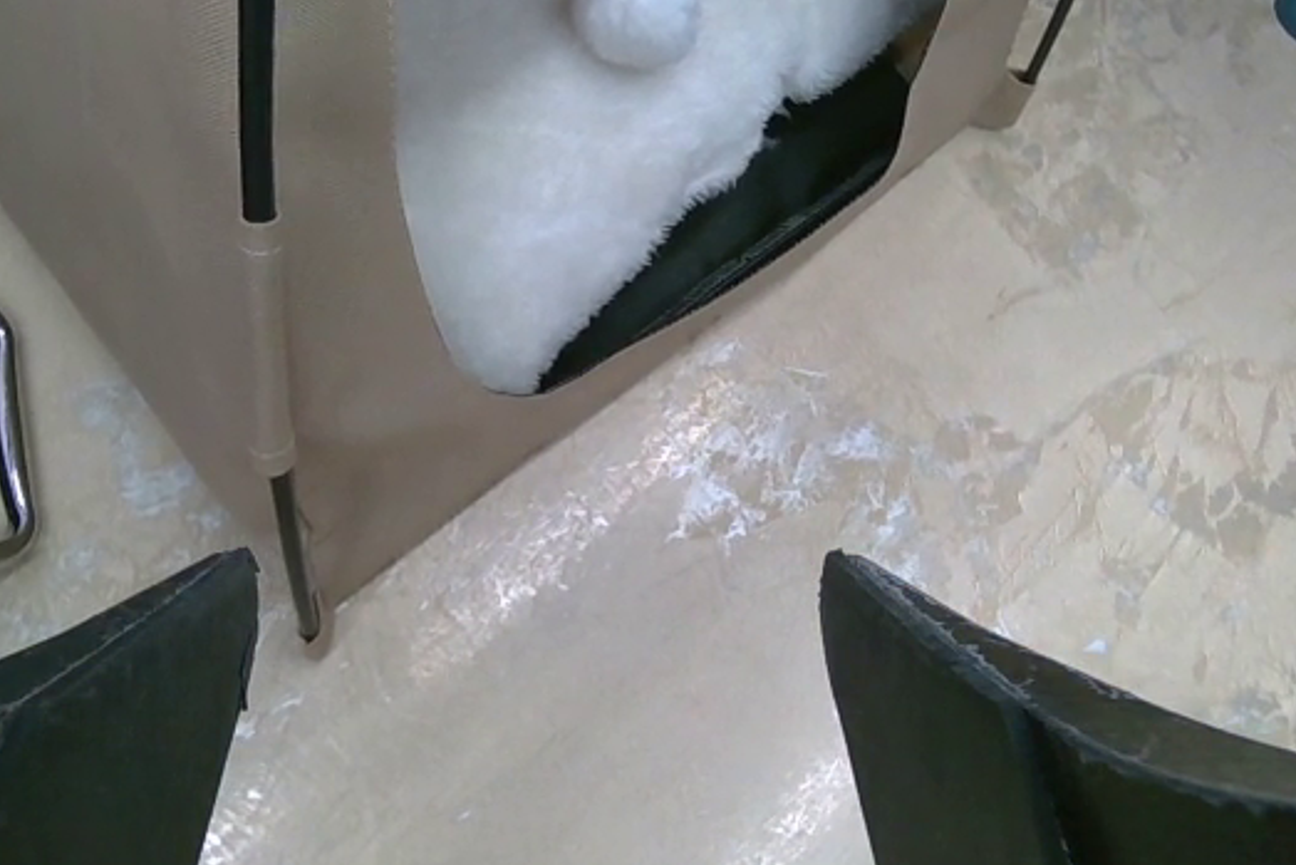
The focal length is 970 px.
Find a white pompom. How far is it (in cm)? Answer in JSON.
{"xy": [635, 16], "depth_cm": 29.9}
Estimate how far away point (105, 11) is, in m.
0.213
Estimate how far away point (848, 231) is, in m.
0.449
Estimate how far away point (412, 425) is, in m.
0.273
